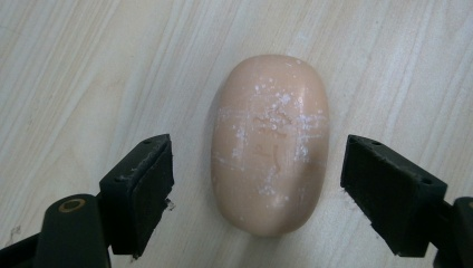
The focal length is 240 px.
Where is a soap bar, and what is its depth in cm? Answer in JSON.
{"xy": [269, 143], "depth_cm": 11.4}
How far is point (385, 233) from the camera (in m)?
0.074
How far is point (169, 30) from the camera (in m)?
0.151
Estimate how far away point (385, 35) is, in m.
0.139
